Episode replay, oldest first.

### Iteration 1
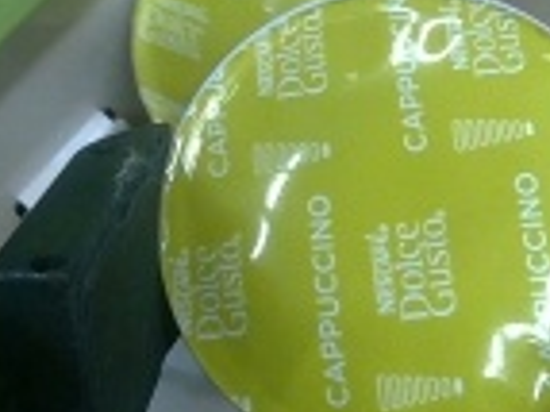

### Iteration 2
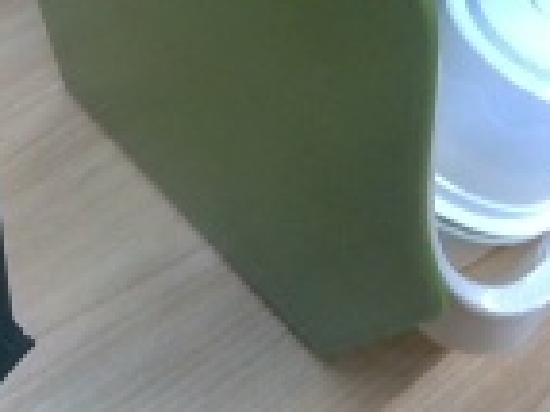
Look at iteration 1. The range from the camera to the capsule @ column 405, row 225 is 0.076m.
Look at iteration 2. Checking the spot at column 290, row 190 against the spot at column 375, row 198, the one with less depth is the spot at column 375, row 198.
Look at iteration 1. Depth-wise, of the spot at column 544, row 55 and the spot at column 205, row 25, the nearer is the spot at column 544, row 55.
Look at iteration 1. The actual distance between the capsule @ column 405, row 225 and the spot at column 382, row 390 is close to 0.015m.
